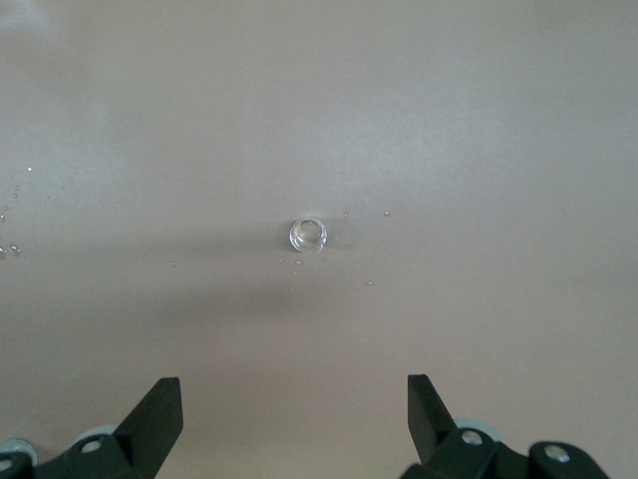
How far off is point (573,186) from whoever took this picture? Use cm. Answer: 58.7 cm
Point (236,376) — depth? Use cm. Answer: 63.8 cm
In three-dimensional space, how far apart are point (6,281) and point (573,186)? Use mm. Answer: 913 mm
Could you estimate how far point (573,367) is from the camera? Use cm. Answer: 62.6 cm
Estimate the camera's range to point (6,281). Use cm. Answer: 62.2 cm
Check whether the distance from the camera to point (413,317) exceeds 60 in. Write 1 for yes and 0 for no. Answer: 0
